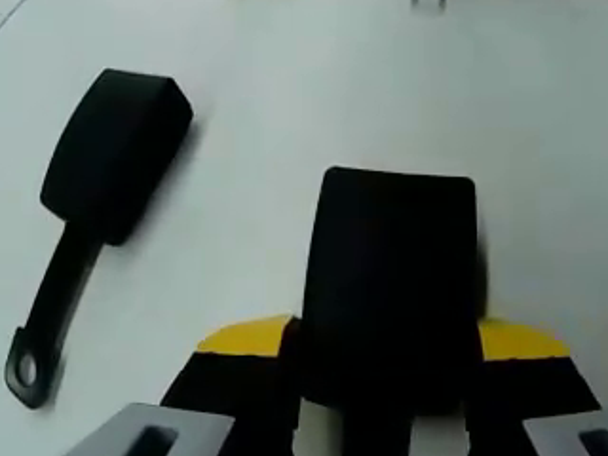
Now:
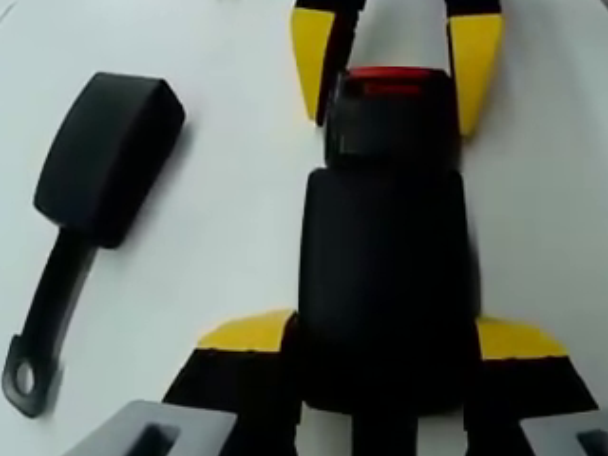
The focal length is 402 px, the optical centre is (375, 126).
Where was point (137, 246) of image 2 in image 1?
[143, 242]
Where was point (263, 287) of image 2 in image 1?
[266, 288]
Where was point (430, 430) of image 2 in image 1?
[431, 432]
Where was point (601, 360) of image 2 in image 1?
[603, 371]
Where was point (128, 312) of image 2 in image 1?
[132, 308]
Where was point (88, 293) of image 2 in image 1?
[93, 288]
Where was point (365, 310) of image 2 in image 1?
[367, 316]
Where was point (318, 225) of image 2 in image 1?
[322, 228]
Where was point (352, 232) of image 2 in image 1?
[356, 237]
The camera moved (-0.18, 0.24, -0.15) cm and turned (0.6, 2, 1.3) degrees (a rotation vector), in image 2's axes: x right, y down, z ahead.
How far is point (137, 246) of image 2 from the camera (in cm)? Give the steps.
In image 1: (143, 242)
Lens distortion: too large to triangulate
Depth ~ 13.5 cm
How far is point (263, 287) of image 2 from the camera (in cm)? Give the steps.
In image 1: (266, 288)
Lens distortion: too large to triangulate
Depth ~ 12.8 cm
